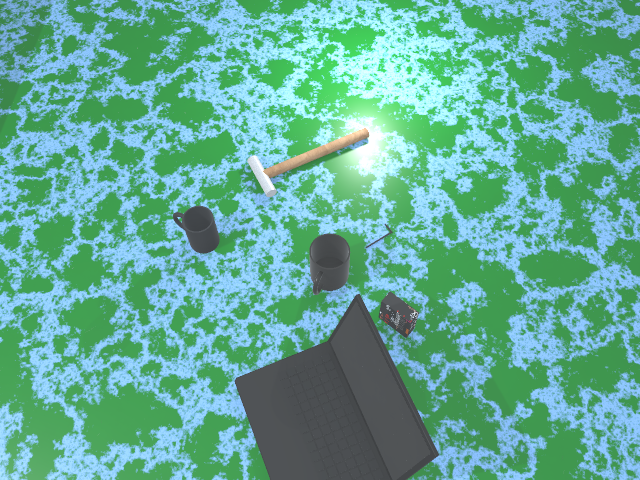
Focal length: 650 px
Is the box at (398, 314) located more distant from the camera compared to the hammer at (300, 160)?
no
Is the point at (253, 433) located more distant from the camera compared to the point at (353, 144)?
no
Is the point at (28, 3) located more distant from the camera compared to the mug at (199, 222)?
yes
